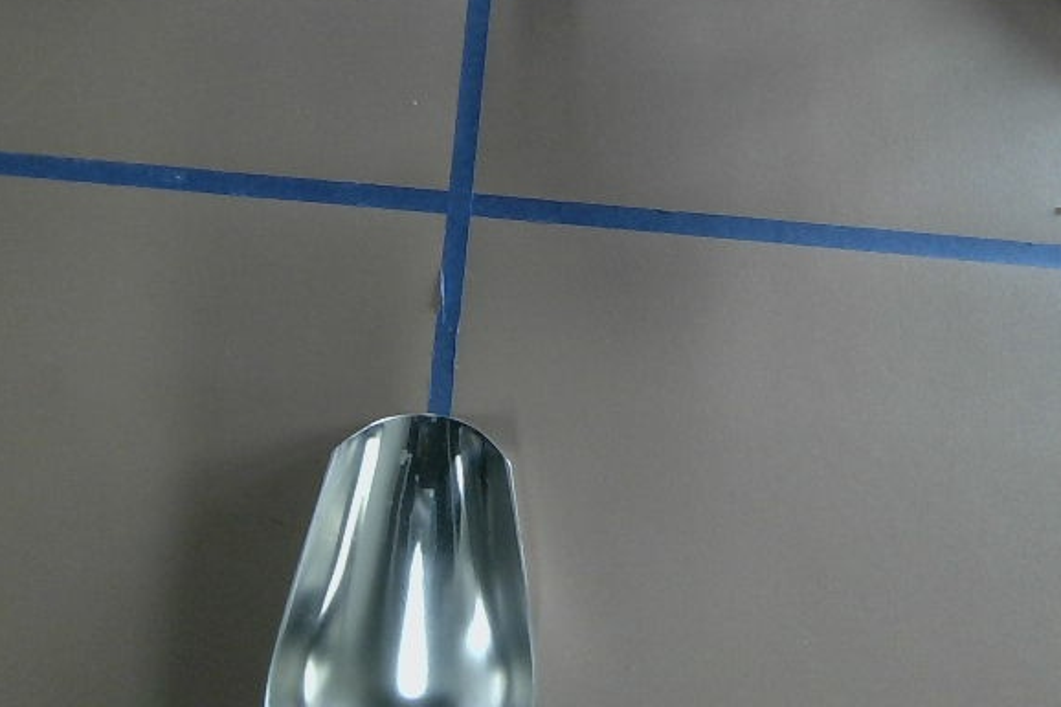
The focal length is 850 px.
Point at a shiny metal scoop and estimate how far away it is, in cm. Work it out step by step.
Location: (406, 606)
Opposite edges: (300, 561), (522, 561)
Span in pixels = 522 - 300 = 222 px
True span ≈ 8.6 cm
Distance = focal length · true span / span in pixels = 850 · 8.6 / 222 = 32.9 cm
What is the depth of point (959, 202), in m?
0.370
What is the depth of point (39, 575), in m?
0.347
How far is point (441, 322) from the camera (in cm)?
35.9
